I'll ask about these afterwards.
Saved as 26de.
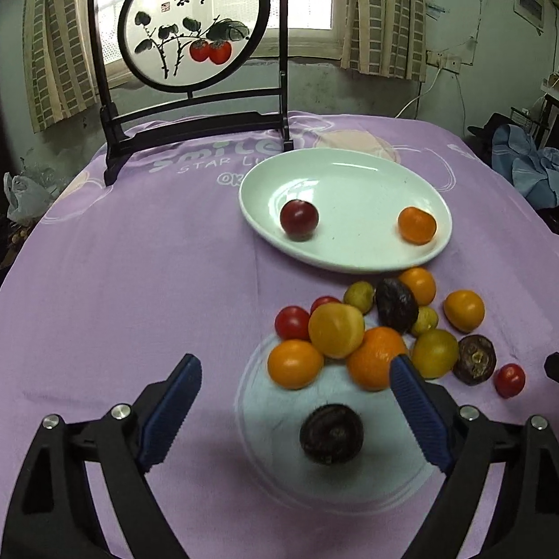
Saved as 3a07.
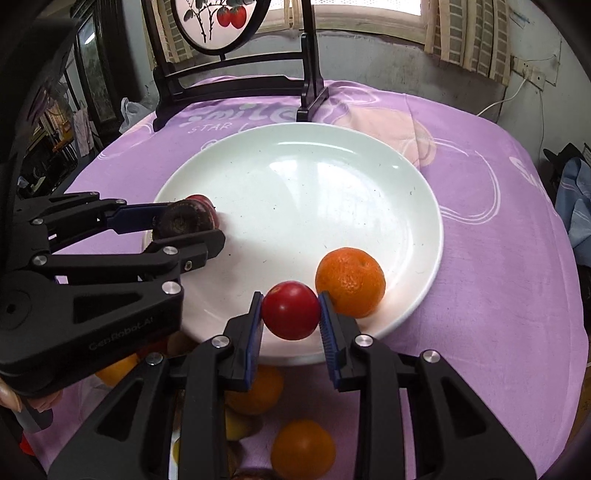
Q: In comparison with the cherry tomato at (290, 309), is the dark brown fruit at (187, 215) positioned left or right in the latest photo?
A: left
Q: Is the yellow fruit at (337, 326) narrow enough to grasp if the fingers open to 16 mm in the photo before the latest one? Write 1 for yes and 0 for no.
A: 0
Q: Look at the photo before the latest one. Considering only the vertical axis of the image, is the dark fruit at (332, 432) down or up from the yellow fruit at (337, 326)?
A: down
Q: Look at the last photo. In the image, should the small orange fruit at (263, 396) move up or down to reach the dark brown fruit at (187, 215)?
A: up
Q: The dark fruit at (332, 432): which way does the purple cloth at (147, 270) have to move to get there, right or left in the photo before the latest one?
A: right
